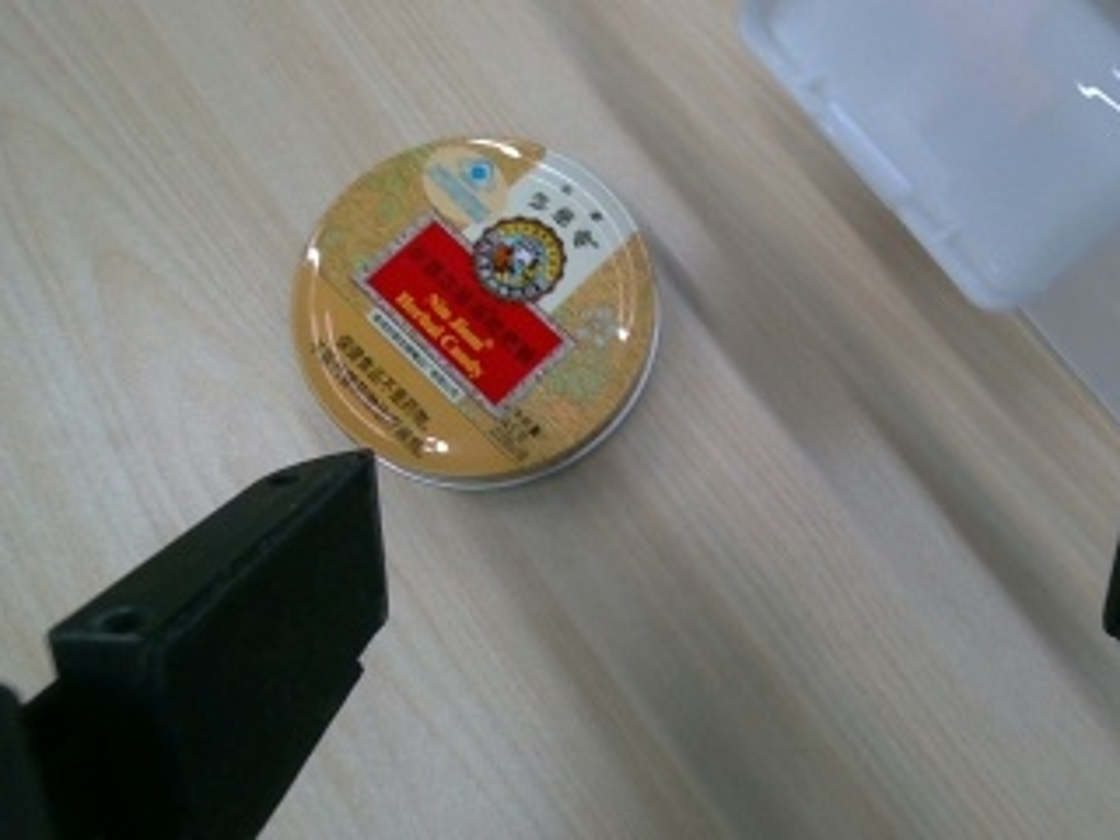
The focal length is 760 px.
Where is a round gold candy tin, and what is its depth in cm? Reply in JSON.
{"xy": [474, 302], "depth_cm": 14.6}
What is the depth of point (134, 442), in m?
0.160
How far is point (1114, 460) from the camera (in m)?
0.169
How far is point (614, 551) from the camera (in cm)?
15.9
